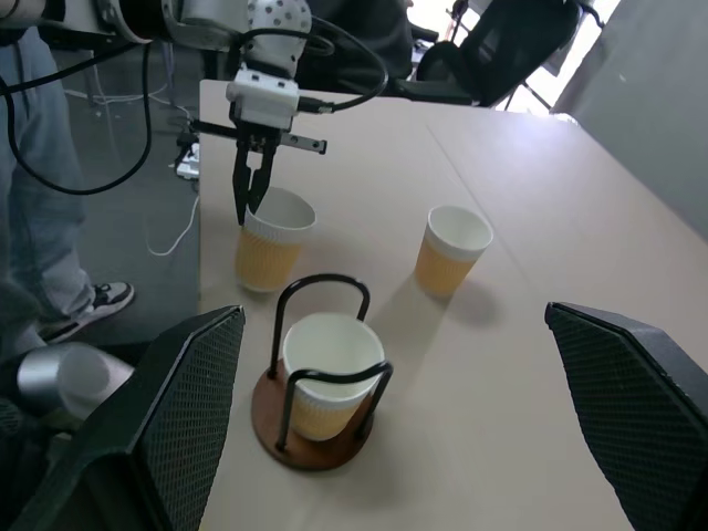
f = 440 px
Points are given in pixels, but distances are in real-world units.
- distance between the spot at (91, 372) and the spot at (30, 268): 0.553 metres
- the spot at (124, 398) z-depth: 0.065 metres
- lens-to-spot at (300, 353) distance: 0.298 metres
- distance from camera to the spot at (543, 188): 0.736 metres
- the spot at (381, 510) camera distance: 0.335 metres
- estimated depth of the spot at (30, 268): 0.888 metres
